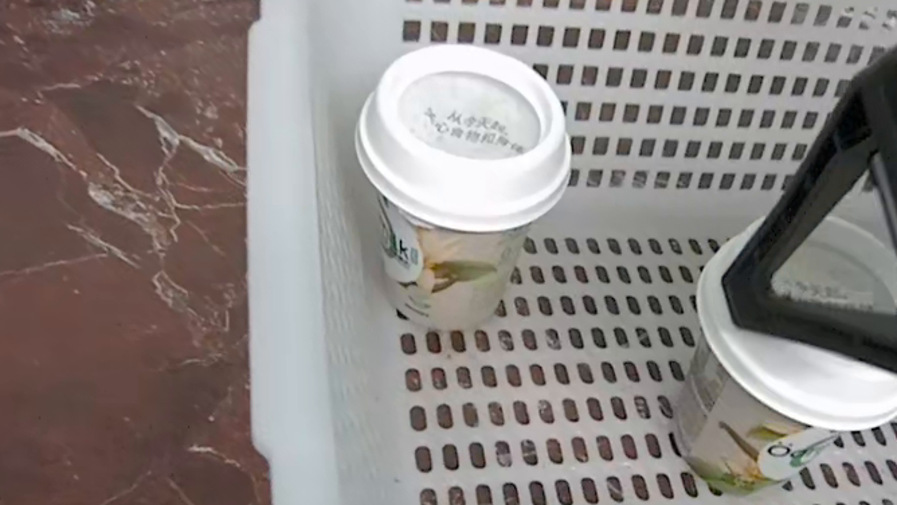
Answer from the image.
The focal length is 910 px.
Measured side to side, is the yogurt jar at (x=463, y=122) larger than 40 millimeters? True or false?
True.
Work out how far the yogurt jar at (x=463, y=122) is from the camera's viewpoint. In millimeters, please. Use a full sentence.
The distance between the lens and the yogurt jar at (x=463, y=122) is 308 millimeters.
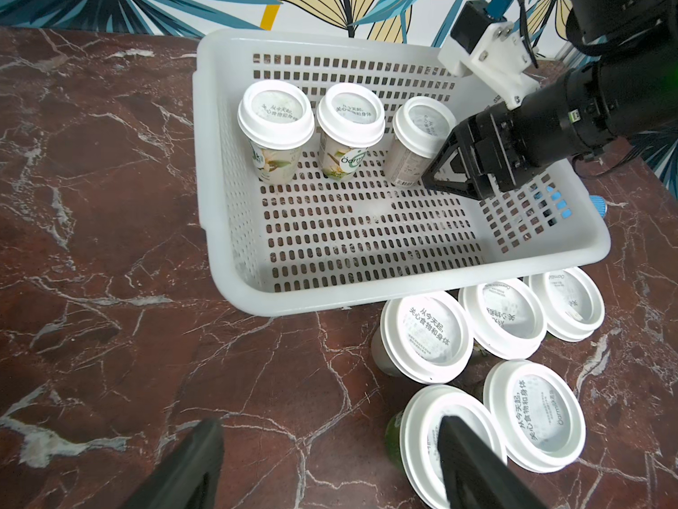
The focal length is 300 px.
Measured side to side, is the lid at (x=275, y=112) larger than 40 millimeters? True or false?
True.
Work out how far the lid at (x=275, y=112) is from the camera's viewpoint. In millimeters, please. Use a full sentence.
The distance between the lens and the lid at (x=275, y=112) is 299 millimeters.
